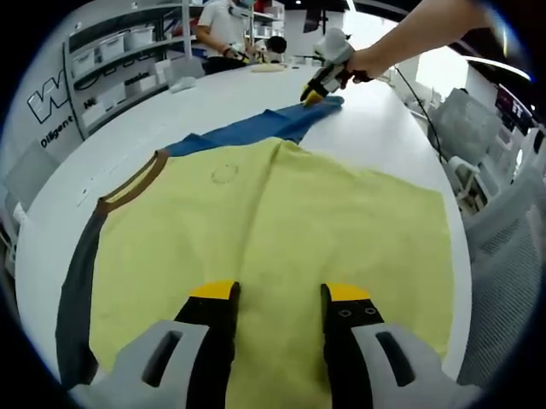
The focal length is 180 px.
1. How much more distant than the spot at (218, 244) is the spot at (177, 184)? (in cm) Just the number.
4.8
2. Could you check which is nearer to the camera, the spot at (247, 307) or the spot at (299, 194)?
spot at (247, 307)
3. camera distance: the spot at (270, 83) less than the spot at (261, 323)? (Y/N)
N
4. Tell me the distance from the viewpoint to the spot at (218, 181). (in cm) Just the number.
19.1
